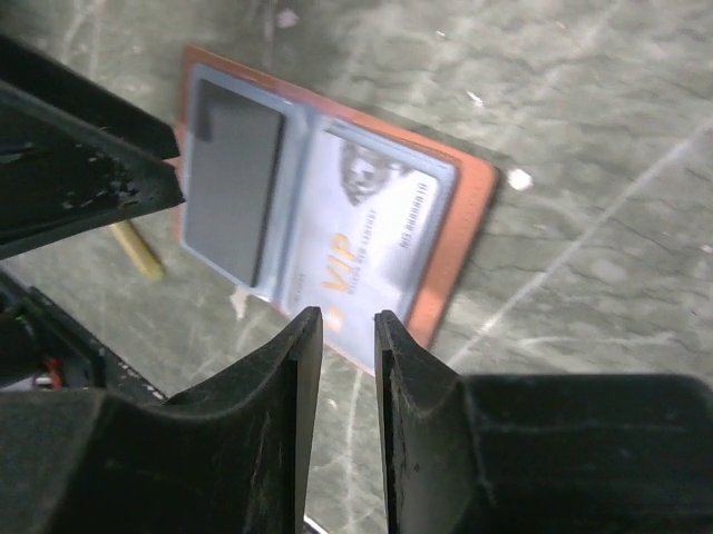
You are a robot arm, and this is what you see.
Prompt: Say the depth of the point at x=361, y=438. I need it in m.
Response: 0.217

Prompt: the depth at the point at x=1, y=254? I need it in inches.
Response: 4.7

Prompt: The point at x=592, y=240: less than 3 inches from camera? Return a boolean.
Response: false

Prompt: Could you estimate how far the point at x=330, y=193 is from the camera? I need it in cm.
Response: 17.5

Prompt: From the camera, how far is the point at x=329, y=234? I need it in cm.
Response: 18.1

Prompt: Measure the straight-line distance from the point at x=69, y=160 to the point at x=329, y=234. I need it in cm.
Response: 9.2

